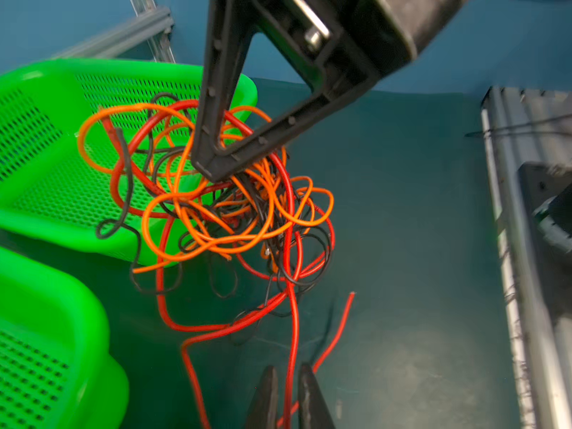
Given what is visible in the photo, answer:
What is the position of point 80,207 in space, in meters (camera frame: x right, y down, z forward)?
(-0.267, -0.008, 0.314)

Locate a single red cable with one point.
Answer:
(296, 335)

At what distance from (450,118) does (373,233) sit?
0.885ft

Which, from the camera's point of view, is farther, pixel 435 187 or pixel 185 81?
pixel 185 81

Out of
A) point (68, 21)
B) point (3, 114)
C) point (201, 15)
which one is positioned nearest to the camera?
point (3, 114)

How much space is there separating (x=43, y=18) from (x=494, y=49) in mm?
747

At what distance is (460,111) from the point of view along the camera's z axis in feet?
1.344

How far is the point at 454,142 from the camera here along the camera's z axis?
0.360m

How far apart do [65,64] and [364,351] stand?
537 millimetres

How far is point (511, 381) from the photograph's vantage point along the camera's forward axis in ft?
0.588

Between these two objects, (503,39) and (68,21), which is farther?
(68,21)

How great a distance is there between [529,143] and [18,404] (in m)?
0.625

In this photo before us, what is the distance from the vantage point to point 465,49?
424 millimetres

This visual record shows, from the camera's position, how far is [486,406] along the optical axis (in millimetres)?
169

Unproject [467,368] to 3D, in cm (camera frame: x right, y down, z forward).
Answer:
(14.7, 11.7, 18.5)

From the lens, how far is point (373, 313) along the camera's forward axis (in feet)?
0.702

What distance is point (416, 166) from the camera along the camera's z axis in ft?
1.089

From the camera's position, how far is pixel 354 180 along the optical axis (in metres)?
0.320
